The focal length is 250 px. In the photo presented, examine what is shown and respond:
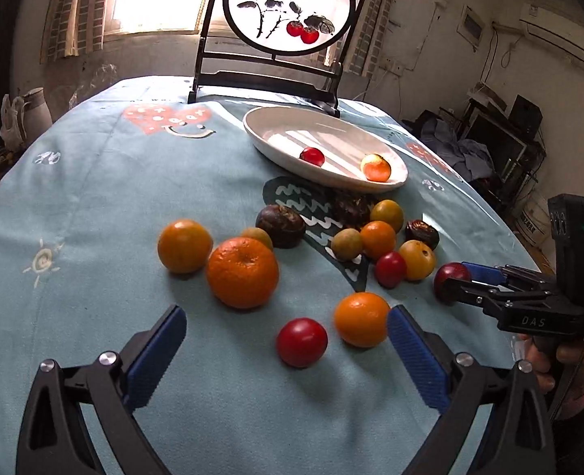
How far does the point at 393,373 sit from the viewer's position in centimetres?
14.8

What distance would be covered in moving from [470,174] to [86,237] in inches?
50.89

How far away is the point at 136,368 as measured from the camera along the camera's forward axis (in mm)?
61

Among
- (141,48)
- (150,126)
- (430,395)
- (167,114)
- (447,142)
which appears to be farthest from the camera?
(447,142)

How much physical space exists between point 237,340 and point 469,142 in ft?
5.259

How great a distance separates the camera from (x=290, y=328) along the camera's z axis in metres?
0.135

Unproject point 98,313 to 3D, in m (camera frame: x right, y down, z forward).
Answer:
(-0.126, 0.050, 0.121)

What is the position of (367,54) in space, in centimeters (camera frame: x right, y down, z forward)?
(36.5, -86.3, 90.6)

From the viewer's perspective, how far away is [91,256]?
147 mm

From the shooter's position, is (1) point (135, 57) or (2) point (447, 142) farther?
(2) point (447, 142)

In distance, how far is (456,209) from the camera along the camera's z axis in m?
0.356

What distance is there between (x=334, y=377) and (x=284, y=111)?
0.422 metres

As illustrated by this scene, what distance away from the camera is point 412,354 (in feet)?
0.268

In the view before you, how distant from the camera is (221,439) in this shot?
9.5 centimetres

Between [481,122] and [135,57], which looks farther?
[481,122]

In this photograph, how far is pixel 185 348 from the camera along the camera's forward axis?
128mm

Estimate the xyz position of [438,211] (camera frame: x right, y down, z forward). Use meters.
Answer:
(0.230, -0.040, 0.343)

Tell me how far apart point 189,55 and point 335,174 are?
1.088 m

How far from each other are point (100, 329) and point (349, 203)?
247 mm

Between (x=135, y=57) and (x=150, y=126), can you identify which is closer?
(x=150, y=126)

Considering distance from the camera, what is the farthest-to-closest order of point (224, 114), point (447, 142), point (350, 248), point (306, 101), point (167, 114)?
point (447, 142) → point (306, 101) → point (224, 114) → point (167, 114) → point (350, 248)

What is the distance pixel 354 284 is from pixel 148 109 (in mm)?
414

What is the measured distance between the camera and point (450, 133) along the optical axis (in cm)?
111.5
